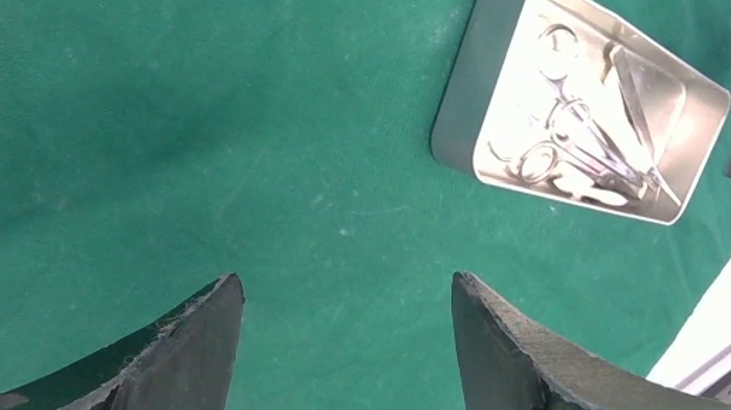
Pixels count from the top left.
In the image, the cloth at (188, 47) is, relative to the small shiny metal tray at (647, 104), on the left.
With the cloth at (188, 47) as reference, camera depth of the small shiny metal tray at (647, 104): farther.
